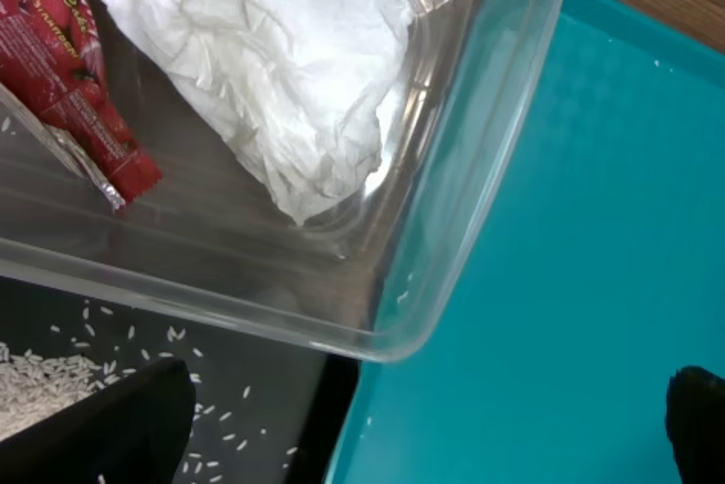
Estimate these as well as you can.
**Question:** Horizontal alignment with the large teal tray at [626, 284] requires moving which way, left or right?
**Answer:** right

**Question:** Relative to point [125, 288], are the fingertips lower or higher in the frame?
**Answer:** lower

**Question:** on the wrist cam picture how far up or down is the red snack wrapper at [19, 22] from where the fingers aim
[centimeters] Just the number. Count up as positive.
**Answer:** 5.3

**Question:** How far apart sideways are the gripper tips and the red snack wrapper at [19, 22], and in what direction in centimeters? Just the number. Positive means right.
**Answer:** -16.2

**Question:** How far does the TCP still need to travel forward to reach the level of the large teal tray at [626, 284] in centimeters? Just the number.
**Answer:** 21.5

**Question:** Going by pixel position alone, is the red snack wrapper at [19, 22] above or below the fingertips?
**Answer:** above

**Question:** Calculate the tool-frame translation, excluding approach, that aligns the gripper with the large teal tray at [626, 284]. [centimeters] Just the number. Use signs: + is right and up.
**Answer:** [13.4, -12.5]

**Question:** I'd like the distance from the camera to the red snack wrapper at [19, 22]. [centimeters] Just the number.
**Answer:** 19.3

